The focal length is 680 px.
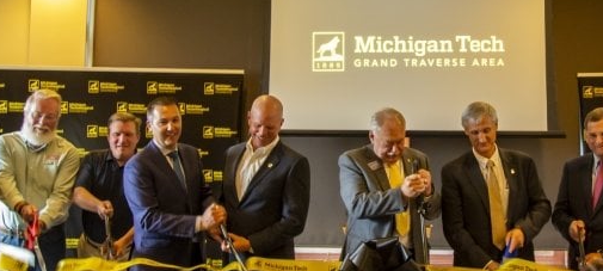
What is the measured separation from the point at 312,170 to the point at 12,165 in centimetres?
278

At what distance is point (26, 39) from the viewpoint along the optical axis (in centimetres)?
661

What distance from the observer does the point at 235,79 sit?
6097mm

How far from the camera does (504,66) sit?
5882 mm

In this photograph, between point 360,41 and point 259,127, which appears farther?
point 360,41

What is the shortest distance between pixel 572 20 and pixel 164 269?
4500mm

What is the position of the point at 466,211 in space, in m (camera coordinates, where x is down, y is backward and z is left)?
(0.41, -3.55, -0.88)

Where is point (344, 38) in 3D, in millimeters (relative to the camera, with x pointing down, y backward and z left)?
(-861, -6074, -387)

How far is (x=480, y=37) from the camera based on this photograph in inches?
234

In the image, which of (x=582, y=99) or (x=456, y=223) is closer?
(x=456, y=223)

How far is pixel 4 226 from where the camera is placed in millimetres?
3840

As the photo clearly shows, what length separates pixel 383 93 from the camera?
5.98 metres

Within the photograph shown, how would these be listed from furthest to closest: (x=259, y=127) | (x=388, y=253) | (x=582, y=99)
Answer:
(x=582, y=99)
(x=259, y=127)
(x=388, y=253)

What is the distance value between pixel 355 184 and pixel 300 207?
315 mm

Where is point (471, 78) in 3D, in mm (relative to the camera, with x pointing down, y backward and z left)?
(-504, -5894, -1489)

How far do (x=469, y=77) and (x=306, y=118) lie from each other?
4.87 feet

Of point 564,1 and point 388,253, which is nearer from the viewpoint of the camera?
point 388,253

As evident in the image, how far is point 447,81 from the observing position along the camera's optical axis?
5.91m

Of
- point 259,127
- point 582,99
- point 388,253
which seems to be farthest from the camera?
point 582,99

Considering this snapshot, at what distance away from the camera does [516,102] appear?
5.82 metres

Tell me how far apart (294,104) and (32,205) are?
8.95 feet

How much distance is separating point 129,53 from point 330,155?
2114mm

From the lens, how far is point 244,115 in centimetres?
616
